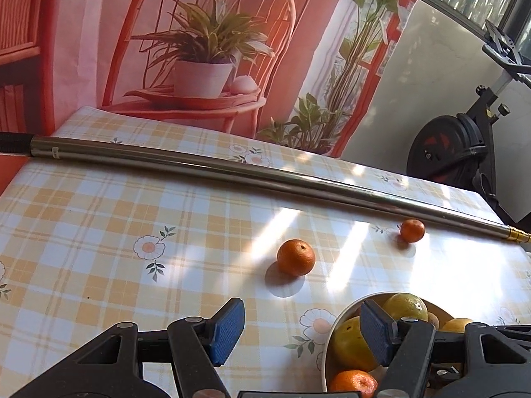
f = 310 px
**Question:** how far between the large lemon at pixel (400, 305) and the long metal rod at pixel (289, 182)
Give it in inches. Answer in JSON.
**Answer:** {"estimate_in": 8.4}

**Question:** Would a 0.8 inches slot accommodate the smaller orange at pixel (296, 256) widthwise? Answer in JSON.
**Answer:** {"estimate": false}

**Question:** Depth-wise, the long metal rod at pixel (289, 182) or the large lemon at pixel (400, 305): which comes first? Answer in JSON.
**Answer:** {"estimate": "large lemon"}

